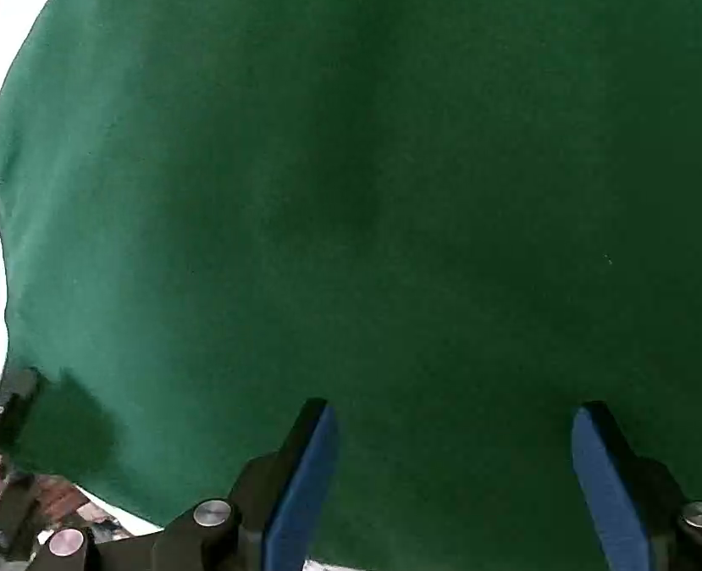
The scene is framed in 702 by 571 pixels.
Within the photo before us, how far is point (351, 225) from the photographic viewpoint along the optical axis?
126 mm

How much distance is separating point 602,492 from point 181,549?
75 mm

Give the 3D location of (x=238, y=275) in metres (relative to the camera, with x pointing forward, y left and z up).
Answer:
(0.147, 0.032, 0.003)

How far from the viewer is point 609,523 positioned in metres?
0.080

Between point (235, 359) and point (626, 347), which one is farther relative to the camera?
point (235, 359)

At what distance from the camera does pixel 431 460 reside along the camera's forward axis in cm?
12.6

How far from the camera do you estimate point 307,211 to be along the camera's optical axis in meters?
0.131

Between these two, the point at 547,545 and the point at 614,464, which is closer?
the point at 614,464

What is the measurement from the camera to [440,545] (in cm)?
13.1

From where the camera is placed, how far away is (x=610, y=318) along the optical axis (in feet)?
0.322

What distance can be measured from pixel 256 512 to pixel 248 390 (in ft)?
0.237

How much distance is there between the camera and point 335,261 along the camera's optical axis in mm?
131

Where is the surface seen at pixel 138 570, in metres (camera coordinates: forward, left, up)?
(0.071, 0.036, -0.045)

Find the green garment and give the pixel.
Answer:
(542,83)

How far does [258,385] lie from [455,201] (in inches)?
3.11

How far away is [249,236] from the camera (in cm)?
14.2

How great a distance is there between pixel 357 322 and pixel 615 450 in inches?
2.68
